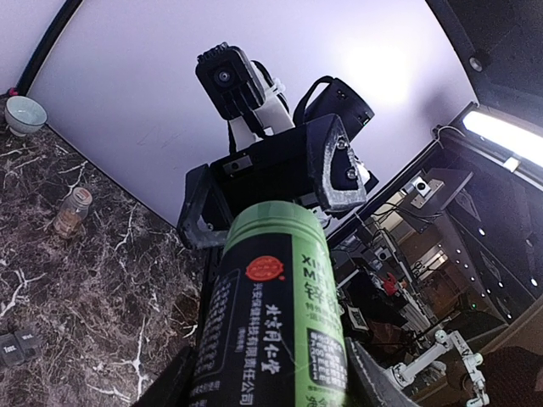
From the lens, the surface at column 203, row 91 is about 670 mm away.
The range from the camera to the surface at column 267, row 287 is 87 mm.
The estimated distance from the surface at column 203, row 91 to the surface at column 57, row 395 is 682 mm.
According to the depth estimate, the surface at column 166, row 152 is 734 mm from the camera.
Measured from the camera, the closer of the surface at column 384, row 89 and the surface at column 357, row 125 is the surface at column 357, row 125.
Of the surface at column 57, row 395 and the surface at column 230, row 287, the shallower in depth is the surface at column 230, row 287.
